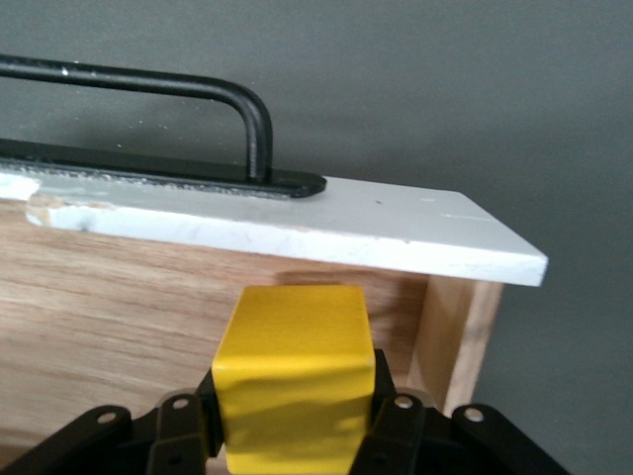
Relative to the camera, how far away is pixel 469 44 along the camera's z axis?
0.800 ft

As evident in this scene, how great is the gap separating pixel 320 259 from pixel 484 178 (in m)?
0.22

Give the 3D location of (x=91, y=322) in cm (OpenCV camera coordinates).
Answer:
(-11.1, 4.1, 18.5)

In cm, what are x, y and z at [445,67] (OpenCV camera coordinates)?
(8.3, -11.2, 24.9)

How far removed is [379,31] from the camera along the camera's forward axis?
24.3cm

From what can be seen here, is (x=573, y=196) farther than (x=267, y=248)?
Yes

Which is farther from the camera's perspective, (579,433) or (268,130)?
(579,433)

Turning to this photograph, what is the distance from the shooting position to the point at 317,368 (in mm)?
110

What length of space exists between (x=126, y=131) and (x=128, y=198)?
197 millimetres

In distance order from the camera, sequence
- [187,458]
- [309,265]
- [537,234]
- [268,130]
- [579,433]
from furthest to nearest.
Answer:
[579,433] > [537,234] > [309,265] > [268,130] > [187,458]

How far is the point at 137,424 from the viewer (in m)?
0.11

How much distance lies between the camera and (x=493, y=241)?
0.11 metres

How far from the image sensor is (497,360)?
0.33 metres

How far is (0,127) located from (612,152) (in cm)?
43.4

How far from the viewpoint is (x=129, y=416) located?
0.375ft

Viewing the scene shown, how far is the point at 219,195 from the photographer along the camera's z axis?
0.12 m

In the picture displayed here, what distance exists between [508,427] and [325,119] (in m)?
0.21

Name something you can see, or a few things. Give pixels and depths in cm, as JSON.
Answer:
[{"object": "block", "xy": [297, 376], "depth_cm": 11.1}, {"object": "drawer floor", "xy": [108, 307], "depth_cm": 18.2}]
